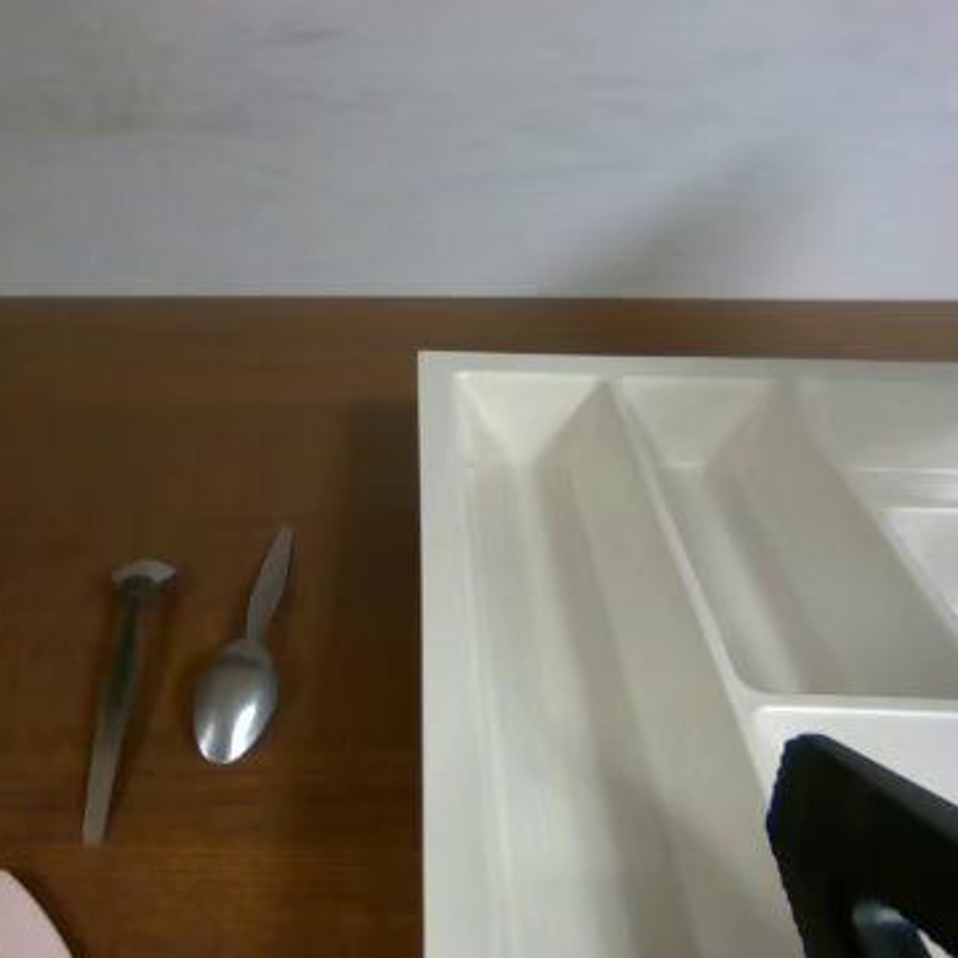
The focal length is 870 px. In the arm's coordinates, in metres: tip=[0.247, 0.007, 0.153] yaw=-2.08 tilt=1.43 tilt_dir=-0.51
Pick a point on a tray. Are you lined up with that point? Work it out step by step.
Tray: pixel (584, 663)
Spot straight below the gripper: below the picture
Offset right in the picture ≈ 0.085 m
Offset up in the picture ≈ 0.177 m
Picture right, in the arm's axes = (cos(yaw), sin(yaw)) = (cos(-2.08), sin(-2.08)) = (-0.487, -0.873)
Picture up, in the arm's axes = (-sin(yaw), cos(yaw)) = (0.873, -0.487)
Move = offset right × picture right + offset up × picture up = 0.085 × (-0.487, -0.873) + 0.177 × (0.873, -0.487) = (0.113, -0.160) m
Target = tip + move = (0.247, 0.007) + (0.113, -0.160) = (0.360, -0.153) m
Distance to move = √(0.113² + (-0.160)²) = 0.196 m
Lined up (within 0.02 m)? 0.196 ≥ 0.02, so no
